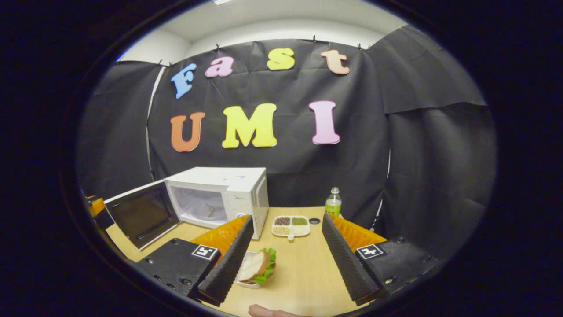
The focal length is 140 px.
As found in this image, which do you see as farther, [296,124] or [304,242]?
[296,124]

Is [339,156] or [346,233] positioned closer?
[346,233]

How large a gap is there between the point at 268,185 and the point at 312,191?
27.6 centimetres

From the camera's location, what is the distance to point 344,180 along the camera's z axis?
2.681 ft

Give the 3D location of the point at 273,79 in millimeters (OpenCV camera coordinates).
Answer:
(-63, -590, 761)

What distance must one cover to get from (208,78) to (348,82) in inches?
38.13

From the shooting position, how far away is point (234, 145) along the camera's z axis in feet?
2.736

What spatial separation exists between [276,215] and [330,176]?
41.2 cm

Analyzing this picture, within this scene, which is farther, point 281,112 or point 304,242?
point 281,112

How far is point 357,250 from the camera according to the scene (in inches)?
2.57

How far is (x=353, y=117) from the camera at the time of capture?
76.2 cm

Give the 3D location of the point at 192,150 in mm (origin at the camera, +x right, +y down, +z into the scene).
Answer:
(-645, -88, 845)

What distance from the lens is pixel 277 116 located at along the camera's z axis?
79.7 centimetres

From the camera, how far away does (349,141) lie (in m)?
0.787

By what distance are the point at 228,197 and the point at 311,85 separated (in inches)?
32.61

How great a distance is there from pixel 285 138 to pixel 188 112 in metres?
0.739

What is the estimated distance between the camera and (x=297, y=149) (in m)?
0.812

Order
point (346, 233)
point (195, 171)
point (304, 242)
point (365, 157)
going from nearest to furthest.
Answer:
1. point (346, 233)
2. point (304, 242)
3. point (195, 171)
4. point (365, 157)

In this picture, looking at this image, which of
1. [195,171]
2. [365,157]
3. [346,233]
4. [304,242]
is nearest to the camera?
[346,233]

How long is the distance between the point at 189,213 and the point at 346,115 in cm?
106.8

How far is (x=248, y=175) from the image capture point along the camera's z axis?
60.3cm

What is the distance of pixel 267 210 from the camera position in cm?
68.6

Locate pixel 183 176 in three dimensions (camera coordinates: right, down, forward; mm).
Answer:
(-490, 83, 557)
